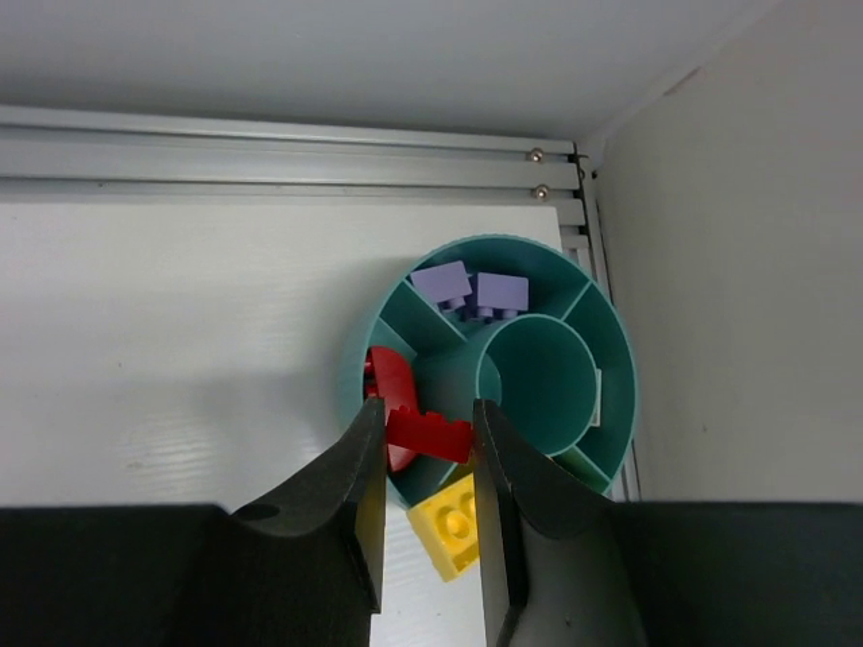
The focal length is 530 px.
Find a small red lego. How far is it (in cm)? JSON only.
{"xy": [426, 434], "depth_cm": 13.9}
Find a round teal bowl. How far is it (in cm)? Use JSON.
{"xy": [556, 364], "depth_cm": 26.2}
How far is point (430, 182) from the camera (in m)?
0.37
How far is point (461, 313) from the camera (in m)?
0.30
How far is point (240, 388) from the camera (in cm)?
29.6
